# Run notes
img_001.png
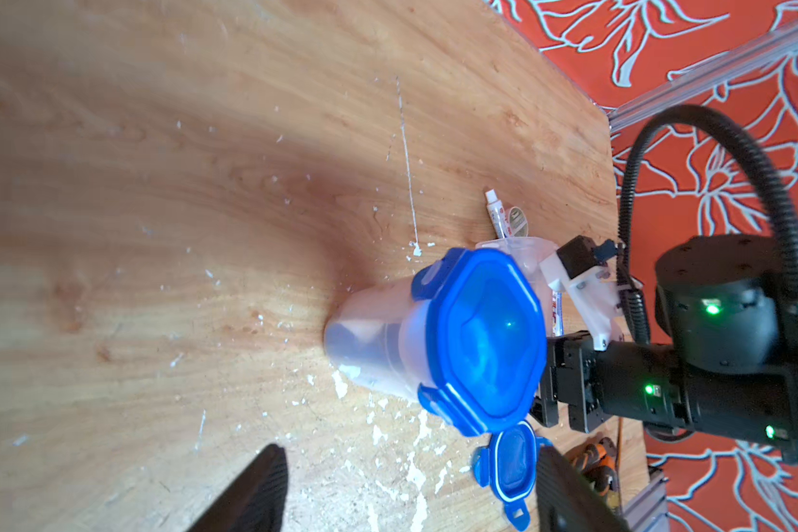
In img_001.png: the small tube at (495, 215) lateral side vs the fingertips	right
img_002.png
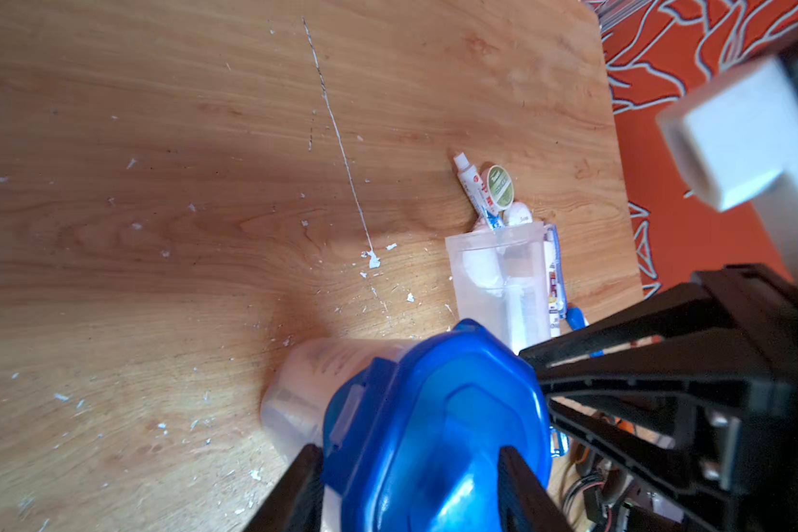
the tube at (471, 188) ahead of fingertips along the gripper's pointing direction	25 centimeters
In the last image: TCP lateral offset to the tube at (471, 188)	right 5 centimeters
